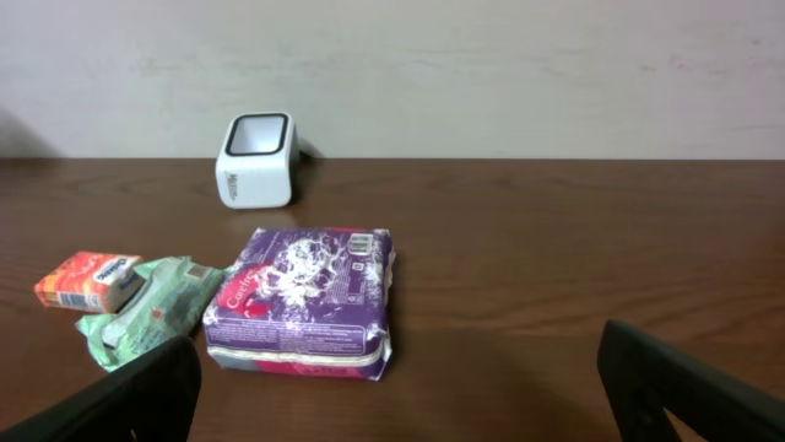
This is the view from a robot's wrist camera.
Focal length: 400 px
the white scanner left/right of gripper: Left
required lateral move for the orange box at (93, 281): Left
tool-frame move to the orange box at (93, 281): Left 251 mm; down 115 mm; forward 208 mm
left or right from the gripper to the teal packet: Left
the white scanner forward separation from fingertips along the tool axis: 381 mm
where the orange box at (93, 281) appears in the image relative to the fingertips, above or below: Above
